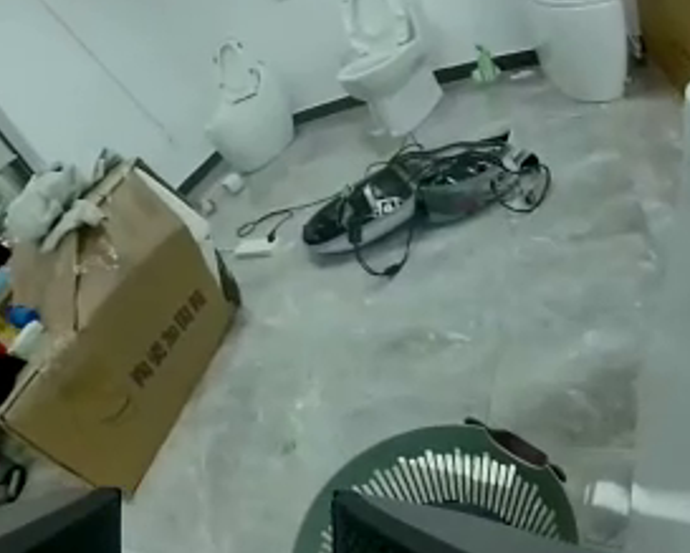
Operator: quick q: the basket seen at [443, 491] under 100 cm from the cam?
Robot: Yes
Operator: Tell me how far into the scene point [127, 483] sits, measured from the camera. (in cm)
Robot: Approximately 84.2 cm
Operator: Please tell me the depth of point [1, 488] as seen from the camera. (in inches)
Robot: Approximately 35.8 in
